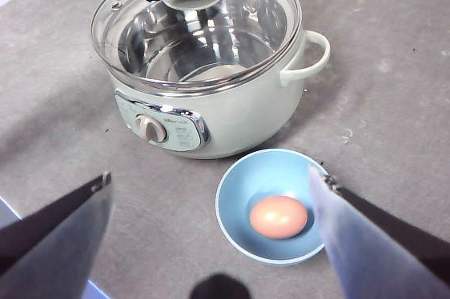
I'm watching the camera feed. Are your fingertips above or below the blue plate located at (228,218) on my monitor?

Above

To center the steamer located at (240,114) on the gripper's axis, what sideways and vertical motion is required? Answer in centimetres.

2.8 to the right, 6.7 down

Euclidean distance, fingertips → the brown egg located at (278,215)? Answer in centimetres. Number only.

25.2

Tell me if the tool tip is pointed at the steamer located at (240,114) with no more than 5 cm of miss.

No

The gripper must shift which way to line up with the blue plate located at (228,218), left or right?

right

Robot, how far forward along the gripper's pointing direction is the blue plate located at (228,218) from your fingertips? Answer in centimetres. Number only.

18.9

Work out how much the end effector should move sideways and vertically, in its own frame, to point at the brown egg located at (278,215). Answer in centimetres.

6.5 to the right, 15.6 down

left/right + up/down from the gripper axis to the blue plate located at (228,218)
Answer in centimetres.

1.5 to the right, 16.2 down

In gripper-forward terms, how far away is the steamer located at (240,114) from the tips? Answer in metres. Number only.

0.236

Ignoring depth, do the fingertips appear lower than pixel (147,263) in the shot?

No

